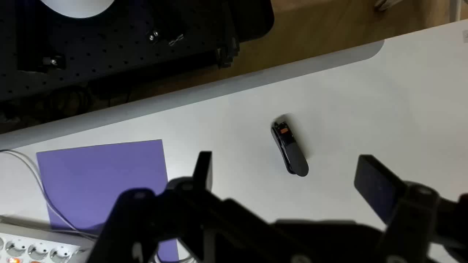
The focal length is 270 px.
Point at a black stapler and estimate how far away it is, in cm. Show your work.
Pixel: (292, 151)
Opposite edges: (277, 118), (301, 176)
Apparent size = sqrt((301 - 277)^2 + (176 - 118)^2) = 63 px
Real size: about 14.3 cm
Depth = focal length * real size / apparent size = 270 * 14.3 / 63 = 61.3 cm
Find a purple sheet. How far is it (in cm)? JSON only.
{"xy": [106, 175], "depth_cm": 58.7}
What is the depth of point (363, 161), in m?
0.153
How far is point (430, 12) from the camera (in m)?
1.580
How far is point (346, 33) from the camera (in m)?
1.534
